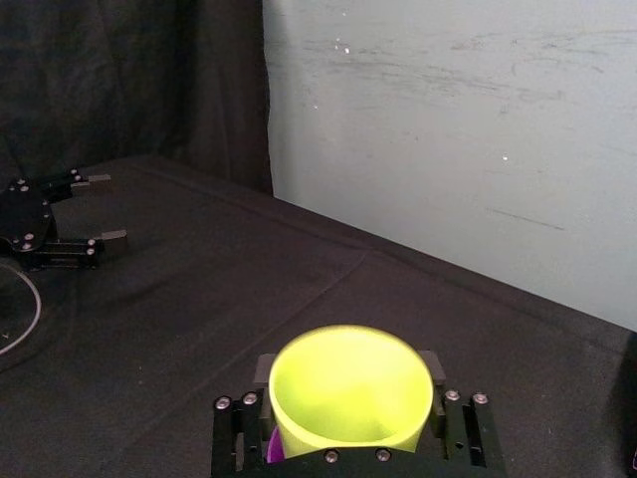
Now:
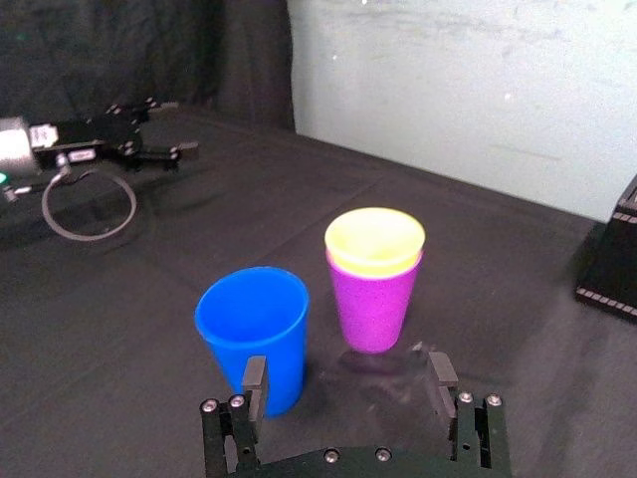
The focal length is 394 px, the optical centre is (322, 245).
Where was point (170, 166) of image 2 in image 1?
[87, 263]
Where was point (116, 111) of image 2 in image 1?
[24, 188]
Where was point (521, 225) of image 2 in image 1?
[537, 337]
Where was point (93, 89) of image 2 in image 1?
[40, 139]
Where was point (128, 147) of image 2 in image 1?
[27, 241]
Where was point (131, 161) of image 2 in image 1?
[32, 257]
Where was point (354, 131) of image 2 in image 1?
[337, 185]
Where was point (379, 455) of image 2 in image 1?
on the gripper
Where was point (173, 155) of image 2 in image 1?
[90, 250]
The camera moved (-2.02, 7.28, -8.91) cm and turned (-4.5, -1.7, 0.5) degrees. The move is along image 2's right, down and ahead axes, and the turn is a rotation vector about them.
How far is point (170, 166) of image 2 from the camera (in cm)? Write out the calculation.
Same point in image 1: (87, 263)
Lens distortion: small
Corrected for the turn = (87, 263) rotated by (4.5, 1.7, -0.5) degrees = (103, 234)
Disparity in y = 234 - 166 = 68 px
Pixels from centre = 234 - 245 = -11 px
Depth = (focal length * move down - pixels from centre * move ahead) / disparity = (394 * 7.28 - (-11) * (-8.91)) / 68 = (2868.32 - 98.01) / 68 = 2770.31 / 68 = 40.7 cm
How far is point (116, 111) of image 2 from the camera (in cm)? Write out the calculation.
Same point in image 1: (24, 188)
Lens distortion: small
Corrected for the turn = (24, 188) rotated by (4.5, 1.7, -0.5) degrees = (37, 160)
Disparity in x = 37 - 116 = -79 px
Pixels from centre = 37 - 322 = -285 px
Depth = (focal length * move right - pixels from centre * move ahead) / disparity = (394 * (-2.02) - (-285) * (-8.91)) / (-79) = (-795.88 - 2539.35) / (-79) = -3335.23 / (-79) = 42.2 cm
